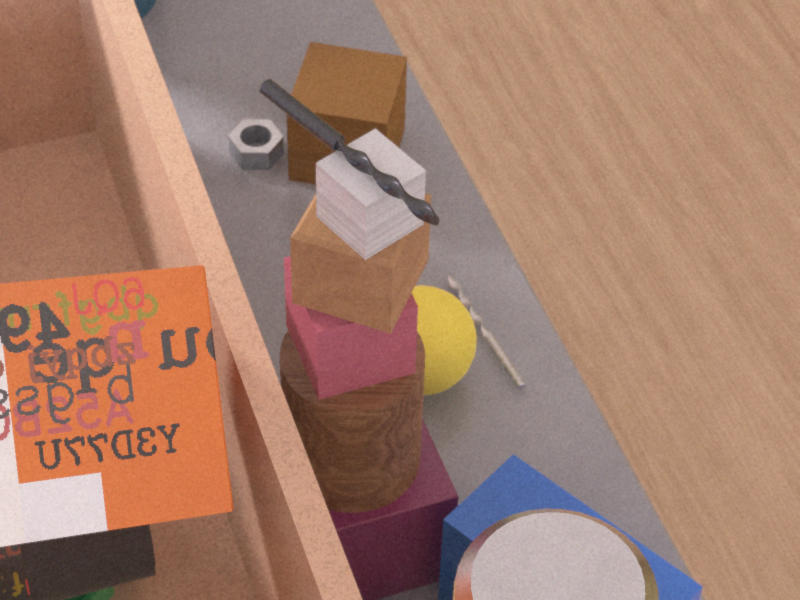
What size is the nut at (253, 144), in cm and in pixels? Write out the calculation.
True size ≈ 2.2 cm
Edge pixels: (229, 144), (283, 144)
Size in the image = 283 − 229 = 54 px
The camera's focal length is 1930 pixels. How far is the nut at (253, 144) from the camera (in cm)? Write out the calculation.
Distance = focal length × true size / size in the image = 1930 × 2.2 / 54 = 78.6 cm
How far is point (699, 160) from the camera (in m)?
1.822
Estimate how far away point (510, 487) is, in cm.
62.0
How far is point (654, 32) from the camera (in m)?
1.942
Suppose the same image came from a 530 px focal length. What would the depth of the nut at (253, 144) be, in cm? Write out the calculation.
Distance = focal length × true size / size in the image = 530 × 2.2 / 54 = 21.6 cm
